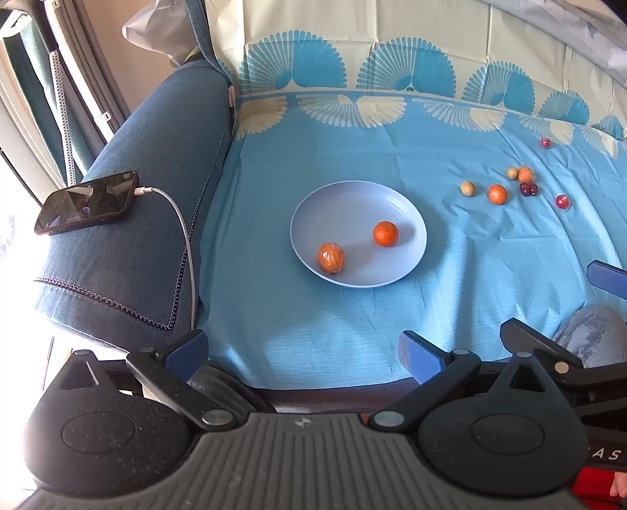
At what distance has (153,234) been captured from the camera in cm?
31.1

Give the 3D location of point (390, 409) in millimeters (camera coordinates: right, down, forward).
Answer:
(21, 36, 63)

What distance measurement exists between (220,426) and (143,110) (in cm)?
57.0

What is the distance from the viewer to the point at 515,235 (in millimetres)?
398

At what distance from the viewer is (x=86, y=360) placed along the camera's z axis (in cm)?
7.6

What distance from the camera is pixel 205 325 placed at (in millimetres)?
348

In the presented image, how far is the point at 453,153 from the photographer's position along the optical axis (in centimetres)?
51.9

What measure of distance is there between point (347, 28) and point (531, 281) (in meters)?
0.64

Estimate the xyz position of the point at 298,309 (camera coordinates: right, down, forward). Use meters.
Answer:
(-0.009, 0.060, 0.366)

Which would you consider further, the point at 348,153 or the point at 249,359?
the point at 348,153

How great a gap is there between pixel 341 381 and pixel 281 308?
0.387ft

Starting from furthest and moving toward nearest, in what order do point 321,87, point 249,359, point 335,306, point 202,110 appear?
point 321,87 > point 202,110 > point 335,306 > point 249,359

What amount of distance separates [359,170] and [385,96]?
11.55 inches

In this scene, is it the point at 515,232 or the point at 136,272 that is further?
the point at 515,232

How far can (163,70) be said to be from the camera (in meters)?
0.73

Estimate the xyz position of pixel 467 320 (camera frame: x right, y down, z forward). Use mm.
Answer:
(211, 75, 333)

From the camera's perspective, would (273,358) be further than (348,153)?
No

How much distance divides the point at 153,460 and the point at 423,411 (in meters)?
0.06

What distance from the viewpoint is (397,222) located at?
42.5 cm

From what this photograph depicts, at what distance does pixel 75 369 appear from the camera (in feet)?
0.23

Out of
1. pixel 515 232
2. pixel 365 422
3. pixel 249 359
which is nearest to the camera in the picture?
pixel 365 422

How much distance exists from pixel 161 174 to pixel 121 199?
85mm

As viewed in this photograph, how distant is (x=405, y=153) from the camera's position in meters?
0.53
